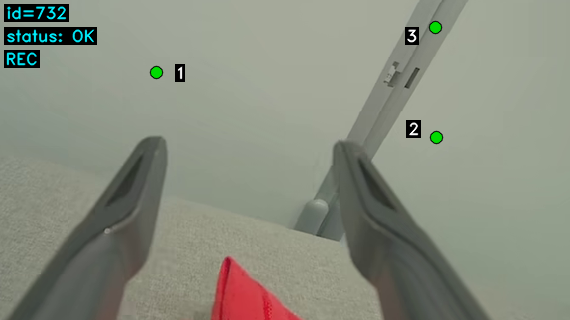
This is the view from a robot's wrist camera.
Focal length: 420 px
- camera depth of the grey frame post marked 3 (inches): 23.4
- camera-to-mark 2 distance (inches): 27.2
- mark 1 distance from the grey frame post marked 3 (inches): 15.5
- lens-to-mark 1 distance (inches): 22.3
